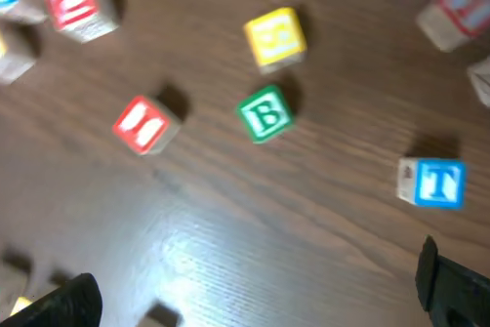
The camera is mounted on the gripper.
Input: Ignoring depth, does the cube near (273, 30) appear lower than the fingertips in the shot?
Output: no
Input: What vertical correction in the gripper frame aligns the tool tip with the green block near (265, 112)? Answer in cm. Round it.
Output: 2cm up
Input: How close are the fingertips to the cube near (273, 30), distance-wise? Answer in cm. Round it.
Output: 17cm
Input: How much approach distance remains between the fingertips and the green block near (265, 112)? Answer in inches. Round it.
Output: 5in
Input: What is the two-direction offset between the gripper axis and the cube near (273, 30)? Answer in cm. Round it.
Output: 1cm right; 7cm up
